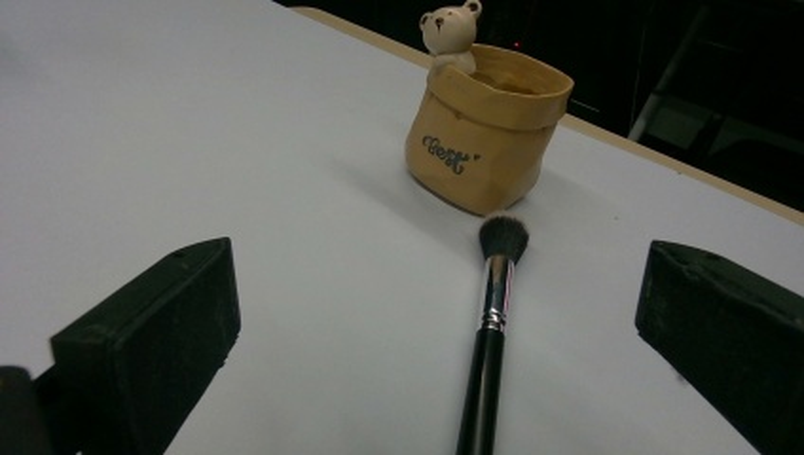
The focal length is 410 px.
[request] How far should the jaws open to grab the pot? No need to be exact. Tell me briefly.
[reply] 7 cm, roughly.
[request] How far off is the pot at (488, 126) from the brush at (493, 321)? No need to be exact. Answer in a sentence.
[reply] It's about 10 cm.
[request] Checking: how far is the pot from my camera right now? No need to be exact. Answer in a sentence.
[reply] The camera is 21 cm from the pot.
